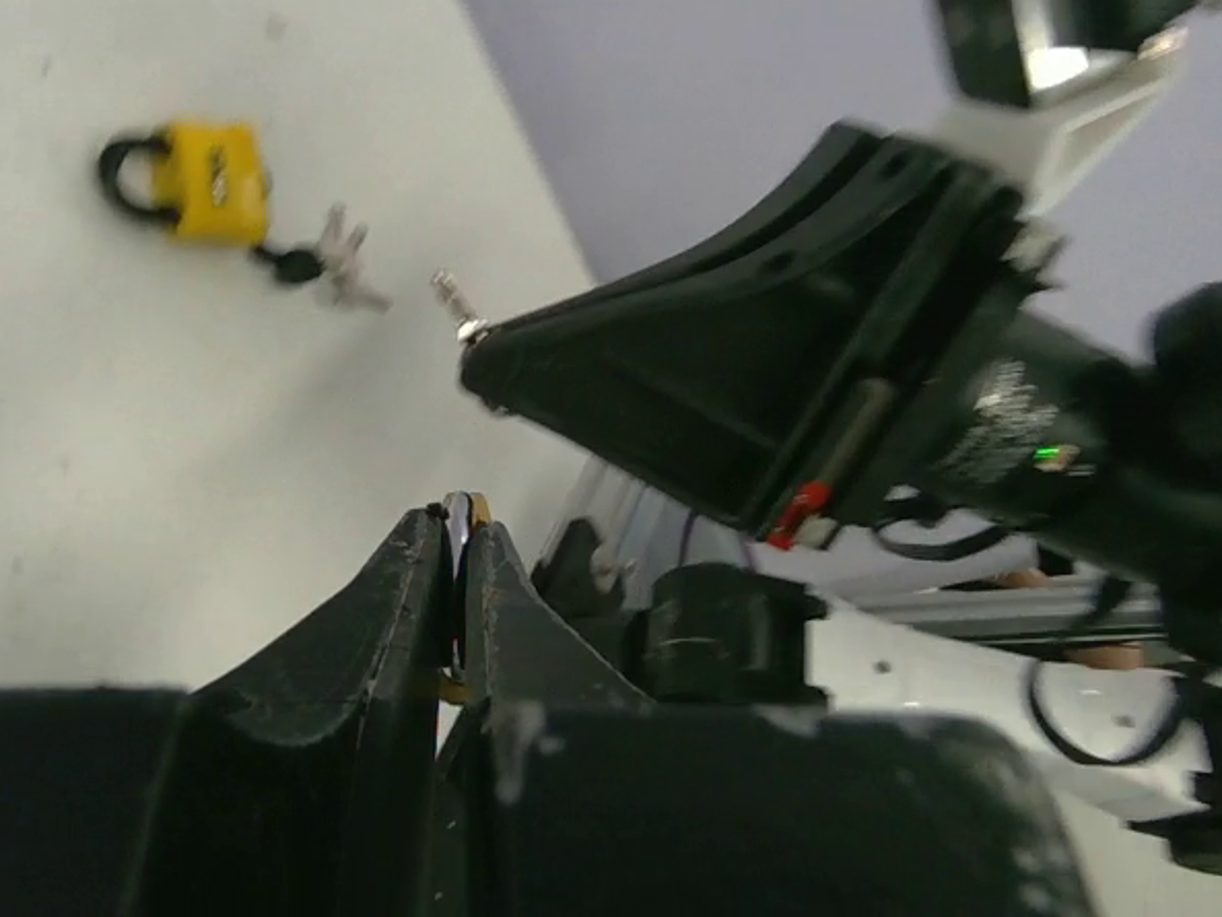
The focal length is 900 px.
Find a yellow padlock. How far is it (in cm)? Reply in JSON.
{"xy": [211, 180], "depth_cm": 34.5}
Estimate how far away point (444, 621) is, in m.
0.12
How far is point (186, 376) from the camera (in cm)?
35.2
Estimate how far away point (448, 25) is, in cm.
55.3
